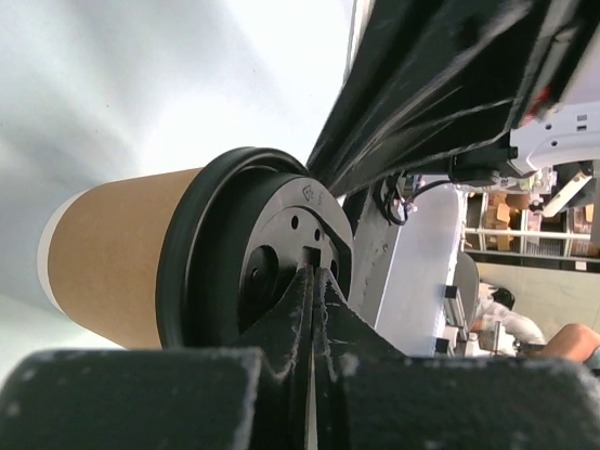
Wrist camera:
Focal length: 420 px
Estimate how far from the lens the surface at (473, 30) is. (in m)

Roughly 0.123 metres from the viewpoint.

What's the depth of the surface at (377, 176) in this frame, in m?

Looks like 0.174 metres.

Guess how far the lid @ (249, 248) is from the lens. (in m)

Around 0.119 metres.

closest to cam between the surface at (148, 266) and the surface at (534, 223)?

The surface at (148, 266) is nearer the lens.

What distance separates the surface at (343, 322) from the camera, in m?

Depth: 0.095 metres.

depth from camera for the surface at (40, 244)
(in m)

0.168 metres.

Find the distance between the surface at (135, 119) and the camera. (in m)

About 0.204 metres from the camera.

Next, the distance between the surface at (534, 223) and the lid @ (249, 248). (in m)

They're about 4.361 metres apart.

